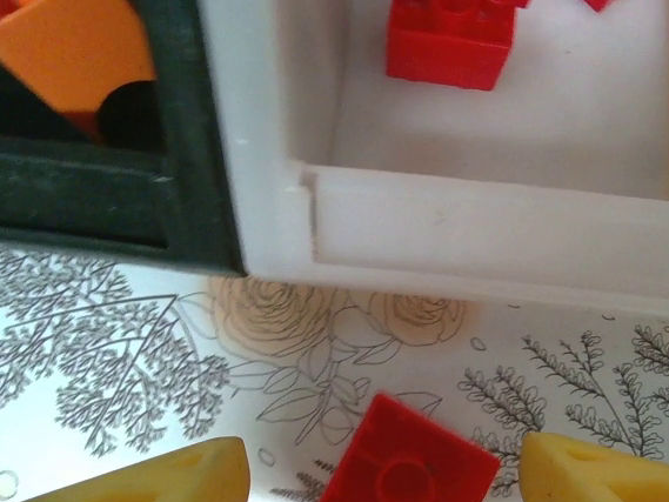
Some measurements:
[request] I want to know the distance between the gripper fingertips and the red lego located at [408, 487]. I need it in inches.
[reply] 0.6 in
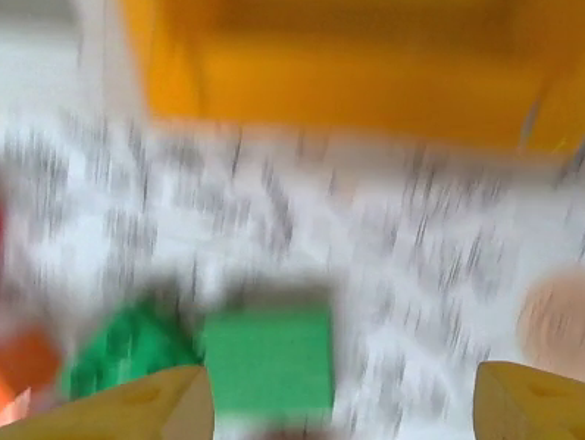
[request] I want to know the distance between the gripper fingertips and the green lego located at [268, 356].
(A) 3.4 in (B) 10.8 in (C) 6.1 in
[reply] A
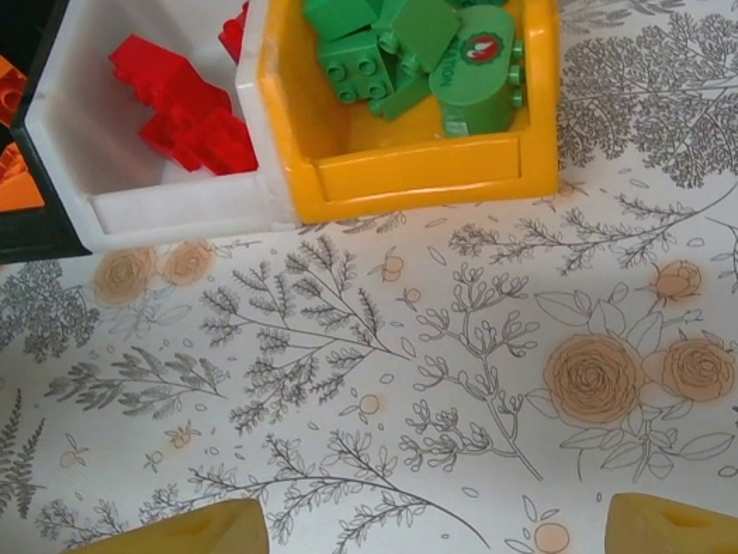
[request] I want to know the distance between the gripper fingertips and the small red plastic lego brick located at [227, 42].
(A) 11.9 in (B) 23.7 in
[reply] A
